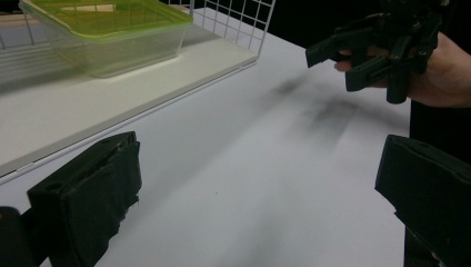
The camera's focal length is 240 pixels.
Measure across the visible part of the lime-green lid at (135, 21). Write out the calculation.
Real size ~ 14.3 cm
Edges: (50, 21), (191, 21)
Size in pixels = 191 - 50 = 141 px
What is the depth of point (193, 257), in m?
0.152
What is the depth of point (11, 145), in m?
0.166
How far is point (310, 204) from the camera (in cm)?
20.6
